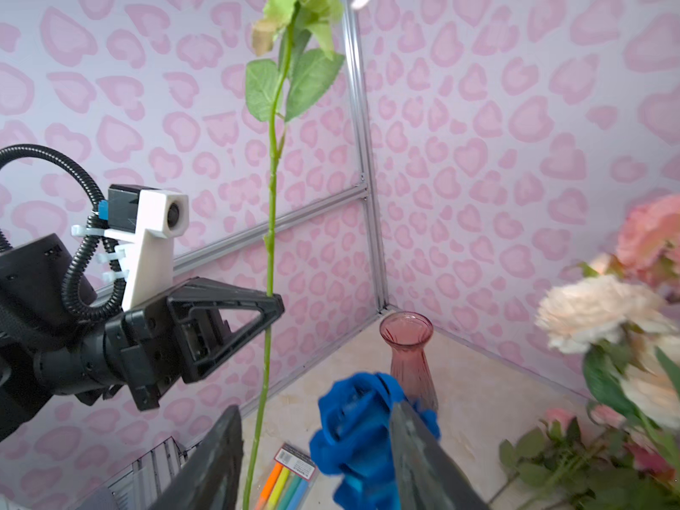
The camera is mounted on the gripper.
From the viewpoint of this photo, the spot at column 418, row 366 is 56 cm away.
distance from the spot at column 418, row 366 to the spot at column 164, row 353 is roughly 48 cm
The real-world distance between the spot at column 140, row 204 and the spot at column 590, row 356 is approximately 38 cm.
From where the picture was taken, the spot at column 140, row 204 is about 19 cm away.
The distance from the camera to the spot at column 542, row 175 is 57 cm.
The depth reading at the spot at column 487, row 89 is 58 cm.
